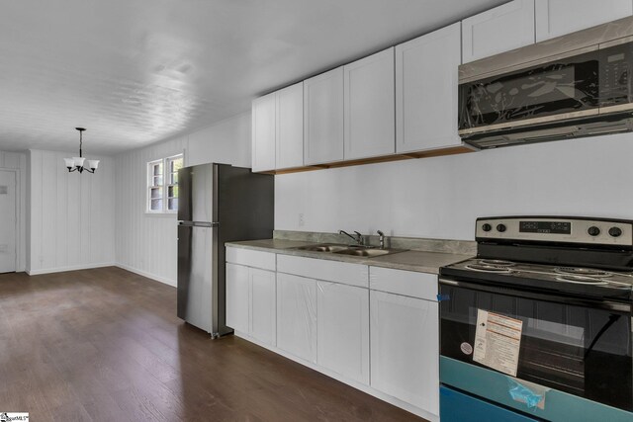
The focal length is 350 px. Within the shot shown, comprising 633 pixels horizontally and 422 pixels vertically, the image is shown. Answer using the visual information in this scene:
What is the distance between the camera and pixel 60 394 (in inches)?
95.7

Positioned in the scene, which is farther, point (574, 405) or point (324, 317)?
point (324, 317)

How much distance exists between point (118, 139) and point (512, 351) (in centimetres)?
644

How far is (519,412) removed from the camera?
64.6 inches

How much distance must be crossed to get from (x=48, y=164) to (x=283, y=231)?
6040 mm

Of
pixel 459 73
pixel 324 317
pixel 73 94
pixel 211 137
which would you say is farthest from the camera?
pixel 211 137

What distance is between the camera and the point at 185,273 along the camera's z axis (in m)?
3.93

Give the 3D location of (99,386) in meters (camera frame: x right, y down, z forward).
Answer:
(-1.59, 1.29, 2.54)

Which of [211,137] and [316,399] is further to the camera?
[211,137]

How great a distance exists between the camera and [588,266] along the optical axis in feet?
6.14

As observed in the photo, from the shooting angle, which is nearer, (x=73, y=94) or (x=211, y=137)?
(x=73, y=94)

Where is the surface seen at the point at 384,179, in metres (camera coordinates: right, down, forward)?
(0.58, -0.27, 2.97)

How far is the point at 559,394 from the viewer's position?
1.54m

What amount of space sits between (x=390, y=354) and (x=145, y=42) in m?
2.77

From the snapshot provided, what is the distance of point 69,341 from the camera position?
343cm

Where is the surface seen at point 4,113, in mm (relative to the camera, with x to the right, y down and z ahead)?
(-3856, -1210, 4289)

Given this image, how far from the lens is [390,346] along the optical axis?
7.22 ft

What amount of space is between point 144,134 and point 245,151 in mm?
2241

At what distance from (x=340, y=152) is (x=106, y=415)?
8.01 feet

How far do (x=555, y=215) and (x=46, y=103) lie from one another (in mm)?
5015

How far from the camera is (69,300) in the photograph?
4980 millimetres

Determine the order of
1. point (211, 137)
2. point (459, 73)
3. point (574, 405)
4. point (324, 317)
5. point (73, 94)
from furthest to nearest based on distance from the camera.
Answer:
point (211, 137), point (73, 94), point (324, 317), point (459, 73), point (574, 405)

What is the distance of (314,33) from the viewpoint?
2.43m
